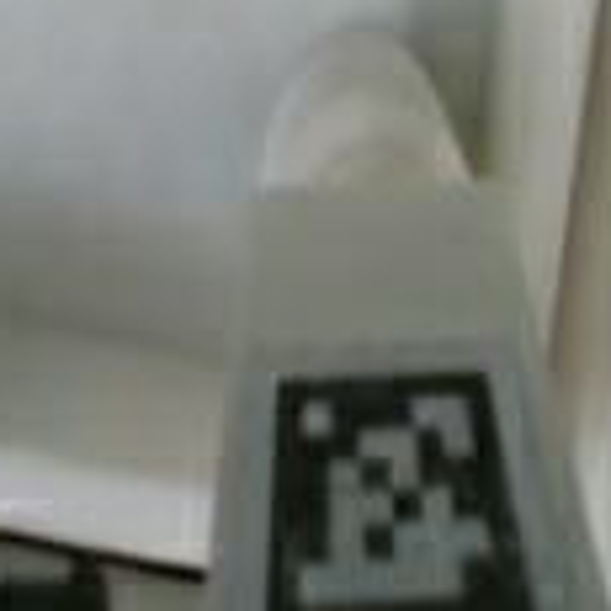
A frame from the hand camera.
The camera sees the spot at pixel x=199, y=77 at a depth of 0.132 metres.
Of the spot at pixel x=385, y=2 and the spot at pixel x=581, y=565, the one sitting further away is the spot at pixel x=385, y=2.
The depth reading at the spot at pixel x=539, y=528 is 0.069 metres.
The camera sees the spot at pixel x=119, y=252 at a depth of 0.138 metres.
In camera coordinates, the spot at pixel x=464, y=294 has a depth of 0.085 metres.
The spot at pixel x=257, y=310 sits 0.085 metres from the camera.
